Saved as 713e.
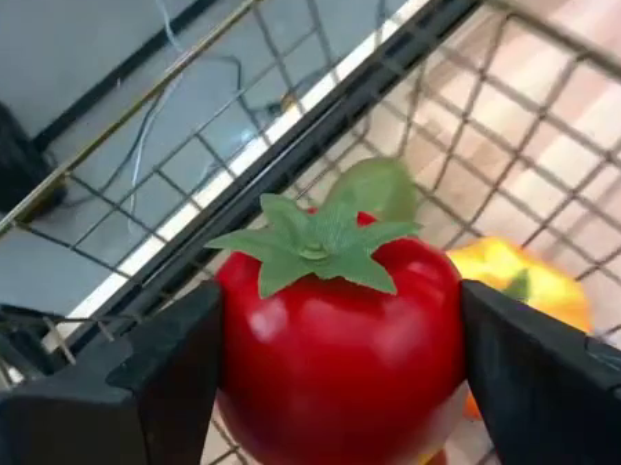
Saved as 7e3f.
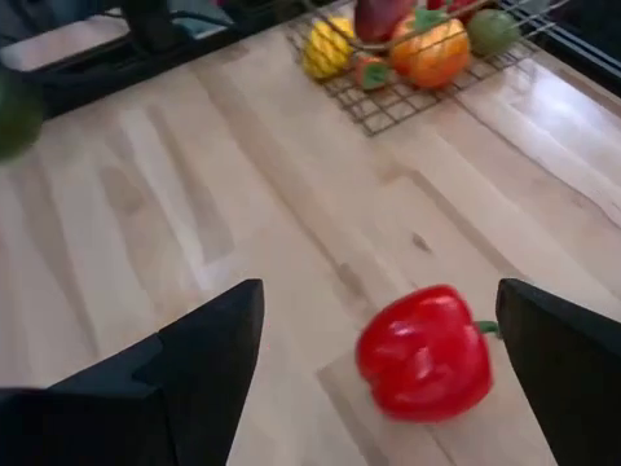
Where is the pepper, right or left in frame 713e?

right

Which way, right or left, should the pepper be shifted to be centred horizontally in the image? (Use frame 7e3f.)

left

